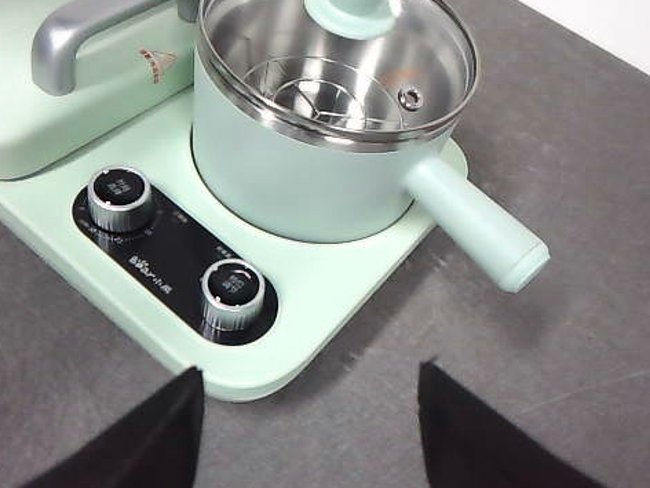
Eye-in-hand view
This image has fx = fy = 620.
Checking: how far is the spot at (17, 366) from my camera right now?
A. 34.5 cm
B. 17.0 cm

A

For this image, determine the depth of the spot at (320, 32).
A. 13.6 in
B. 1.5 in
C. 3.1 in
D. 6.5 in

A

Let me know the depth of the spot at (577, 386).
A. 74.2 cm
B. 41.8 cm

B

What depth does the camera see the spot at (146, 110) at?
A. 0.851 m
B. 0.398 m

B

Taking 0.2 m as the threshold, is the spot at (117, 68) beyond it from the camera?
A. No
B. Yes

B

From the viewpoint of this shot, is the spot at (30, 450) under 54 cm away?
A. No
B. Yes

B

